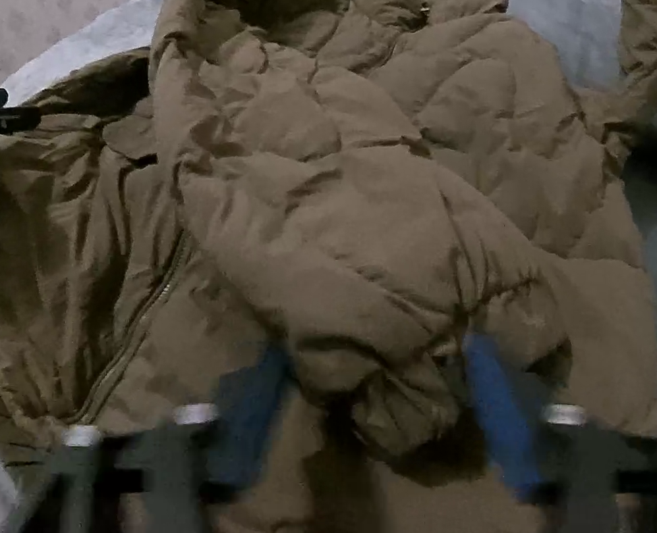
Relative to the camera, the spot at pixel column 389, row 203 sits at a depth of 12.9 centimetres.
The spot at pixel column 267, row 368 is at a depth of 10.7 centimetres.
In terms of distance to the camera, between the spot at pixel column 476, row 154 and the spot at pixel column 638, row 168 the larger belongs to the spot at pixel column 638, row 168.
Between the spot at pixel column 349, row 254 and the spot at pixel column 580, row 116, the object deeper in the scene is the spot at pixel column 580, row 116.
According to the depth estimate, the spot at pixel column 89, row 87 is 24.1 centimetres from the camera.
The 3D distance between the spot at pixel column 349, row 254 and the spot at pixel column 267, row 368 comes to 4.0 centimetres.
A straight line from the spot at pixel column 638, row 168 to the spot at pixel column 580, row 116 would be 13.3 centimetres long.
